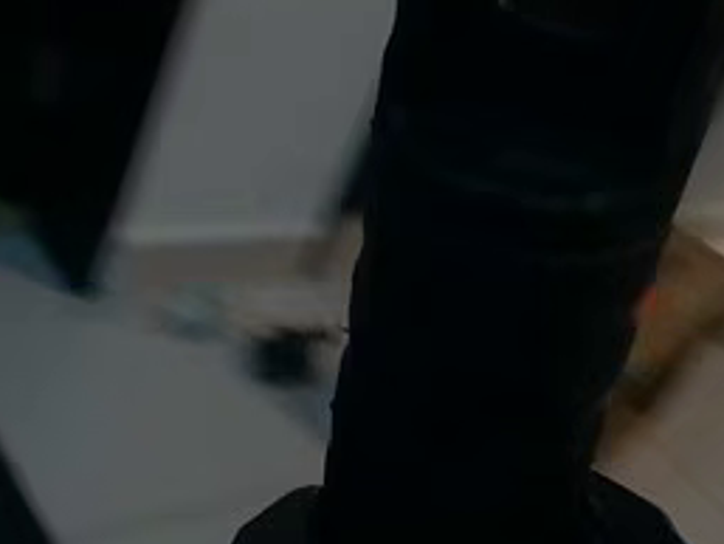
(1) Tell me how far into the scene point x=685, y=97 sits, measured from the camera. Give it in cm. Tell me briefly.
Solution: Measured from the camera, point x=685, y=97 is 7.6 cm away.
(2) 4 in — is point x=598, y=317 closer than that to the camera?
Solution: yep
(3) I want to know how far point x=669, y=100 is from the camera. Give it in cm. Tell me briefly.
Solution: Point x=669, y=100 lies at roughly 7.5 cm from the camera.
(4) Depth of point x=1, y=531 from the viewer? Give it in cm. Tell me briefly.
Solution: Along the camera's viewing axis, point x=1, y=531 is 98.1 cm out.
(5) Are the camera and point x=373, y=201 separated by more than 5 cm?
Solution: yep
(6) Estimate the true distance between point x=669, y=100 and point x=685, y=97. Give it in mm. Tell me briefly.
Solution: Taking depth into account, point x=669, y=100 and point x=685, y=97 are 2 mm apart.
